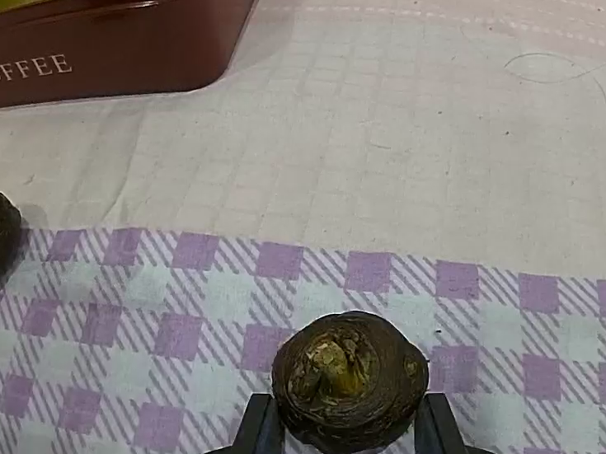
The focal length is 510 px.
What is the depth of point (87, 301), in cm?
14.4
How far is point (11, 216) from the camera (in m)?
0.146
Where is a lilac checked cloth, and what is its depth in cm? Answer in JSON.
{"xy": [104, 396], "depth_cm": 13.1}
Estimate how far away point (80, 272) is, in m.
0.149
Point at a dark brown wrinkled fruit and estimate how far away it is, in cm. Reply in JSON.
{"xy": [347, 377], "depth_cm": 11.2}
